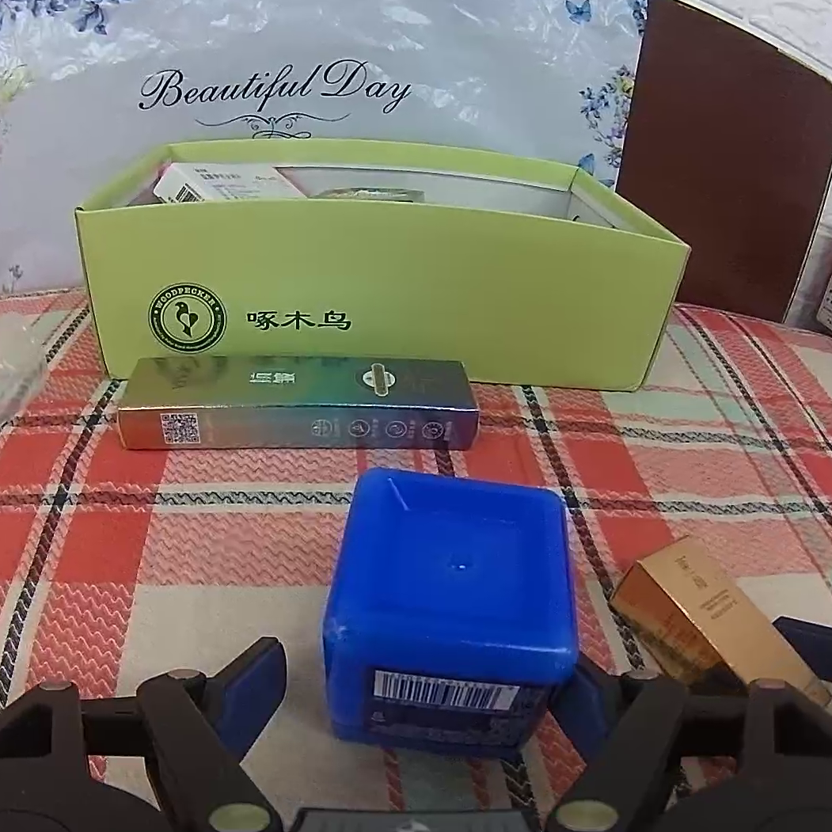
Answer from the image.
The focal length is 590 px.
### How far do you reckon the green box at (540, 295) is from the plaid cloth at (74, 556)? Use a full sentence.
The green box at (540, 295) and the plaid cloth at (74, 556) sit about 21.6 cm from each other.

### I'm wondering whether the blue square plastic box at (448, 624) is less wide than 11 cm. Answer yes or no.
yes

